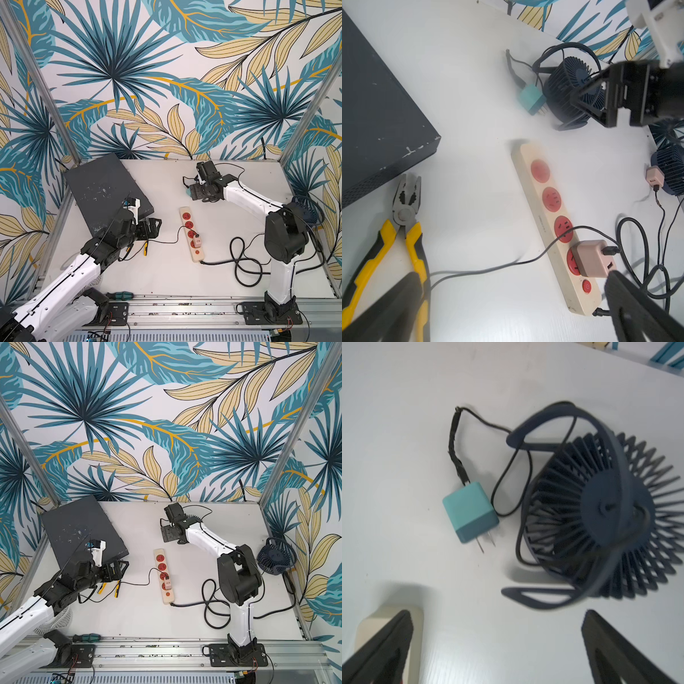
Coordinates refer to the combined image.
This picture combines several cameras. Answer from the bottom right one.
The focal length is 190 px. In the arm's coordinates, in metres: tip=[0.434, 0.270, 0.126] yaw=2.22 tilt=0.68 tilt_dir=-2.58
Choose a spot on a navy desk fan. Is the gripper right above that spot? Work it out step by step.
Navy desk fan: at (606, 520)
Going straight down, the gripper lands at: (489, 586)
Error right in the picture ~ 0.085 m
Error up in the picture ~ 0.055 m
Picture right, in the arm's axes = (cos(yaw), sin(yaw)) = (cos(2.22), sin(2.22)) = (-0.605, 0.797)
Picture up, in the arm's axes = (-sin(yaw), cos(yaw)) = (-0.797, -0.605)
Move = error right * picture right + error up * picture up = 0.085 * (-0.605, 0.797) + 0.055 * (-0.797, -0.605) = (-0.095, 0.034) m
Goal = tip + move = (0.434, 0.270) + (-0.095, 0.034) = (0.339, 0.304) m
Distance to move = sqrt((-0.095)**2 + 0.034**2) = 0.101 m
Lined up (within 0.02 m)? 0.101 >= 0.02, so no
